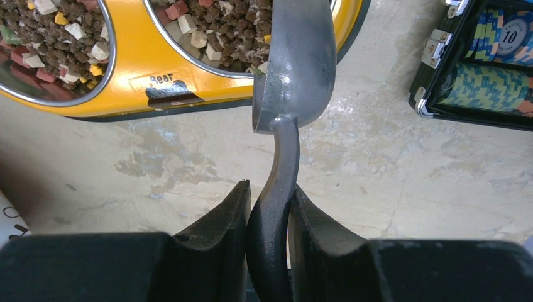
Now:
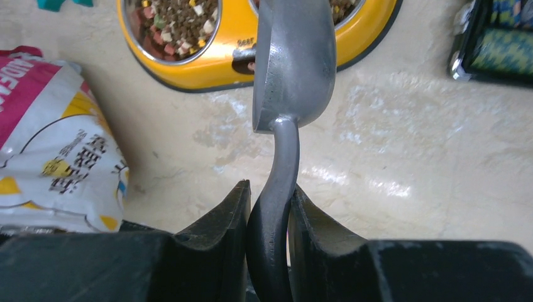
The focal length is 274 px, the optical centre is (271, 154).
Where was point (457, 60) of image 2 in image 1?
[423, 100]
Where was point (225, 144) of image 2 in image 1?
[159, 172]
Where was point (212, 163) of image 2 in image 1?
[148, 191]
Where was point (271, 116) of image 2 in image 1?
moved
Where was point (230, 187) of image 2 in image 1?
[174, 211]
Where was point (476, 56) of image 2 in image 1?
[443, 99]
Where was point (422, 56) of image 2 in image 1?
[383, 77]
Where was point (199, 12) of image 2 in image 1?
[80, 34]
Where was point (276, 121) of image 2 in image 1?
moved
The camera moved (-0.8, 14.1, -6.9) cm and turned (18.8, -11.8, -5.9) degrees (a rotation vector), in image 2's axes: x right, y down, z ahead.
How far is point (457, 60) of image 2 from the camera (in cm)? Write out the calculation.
Same point in image 1: (423, 100)
Lens distortion: small
Without the rotation = (423, 100) rotated by (-18.8, 11.8, 5.9) degrees = (508, 211)
Shift in y = 211 - 60 = 151 px
Pixels from centre = 211 - 154 = 57 px
Depth = (focal length * move down - pixels from centre * move ahead) / shift = (274 * 14.1 - 57 * (-6.9)) / 151 = (3863.4 - (-393.3)) / 151 = 4256.7 / 151 = 28.2 cm
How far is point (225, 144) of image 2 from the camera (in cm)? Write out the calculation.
Same point in image 1: (159, 172)
Lens distortion: small
Without the rotation = (159, 172) rotated by (-18.8, 11.8, 5.9) degrees = (210, 254)
Shift in y = 254 - 144 = 110 px
Pixels from centre = 254 - 154 = 100 px
Depth = (focal length * move down - pixels from centre * move ahead) / shift = (274 * 14.1 - 100 * (-6.9)) / 110 = (3863.4 - (-690)) / 110 = 4553.4 / 110 = 41.4 cm
